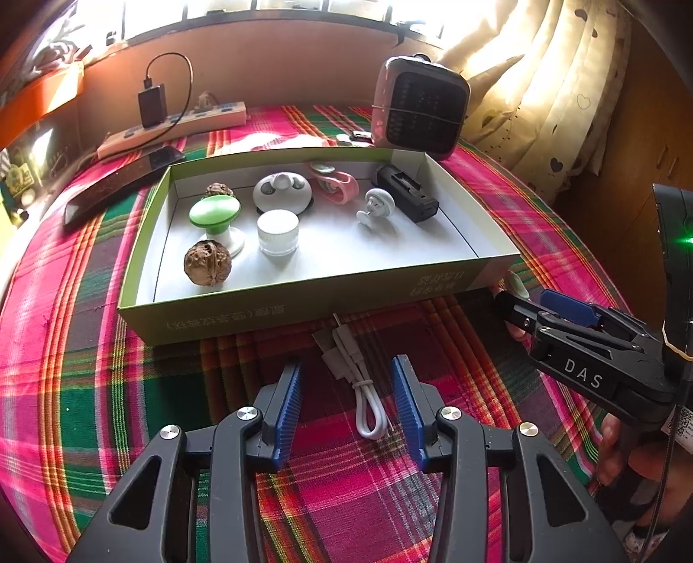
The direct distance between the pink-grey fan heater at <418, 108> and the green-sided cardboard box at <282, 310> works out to 282 millimeters.
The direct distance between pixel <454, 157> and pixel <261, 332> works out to 386 millimeters.
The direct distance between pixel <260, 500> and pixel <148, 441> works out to 62 millimeters.
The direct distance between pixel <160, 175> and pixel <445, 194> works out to 292 millimeters.
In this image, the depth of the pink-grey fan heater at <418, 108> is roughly 249 millimeters.
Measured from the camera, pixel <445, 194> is 222 millimeters away.
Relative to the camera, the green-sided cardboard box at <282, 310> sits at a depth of 125 millimeters.
